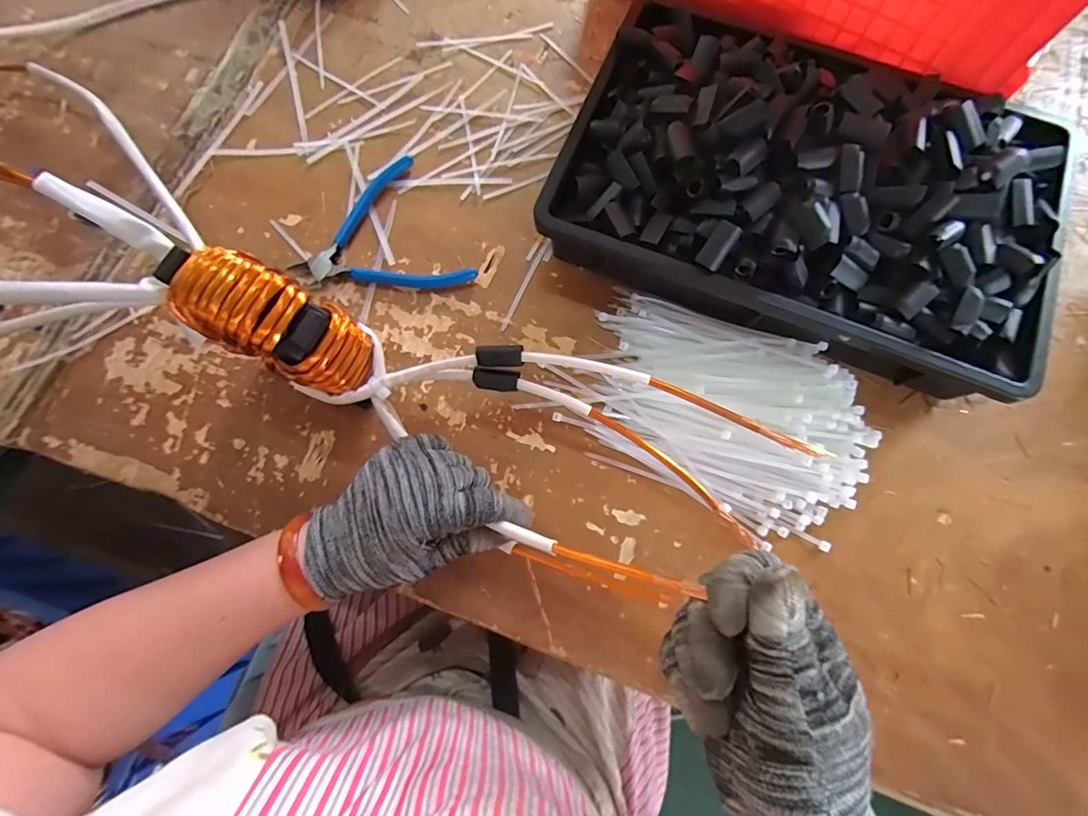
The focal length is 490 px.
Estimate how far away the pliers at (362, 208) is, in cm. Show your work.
Edge pixels: (287, 270), (479, 271)
Physical size across the view ≈ 16.3 cm
Size in pixels = √((479 - 287)² + (271 - 270)²) = 192 px
Depth = focal length × physical size / size in pixels = 490 × 16.3 / 192 = 41.6 cm
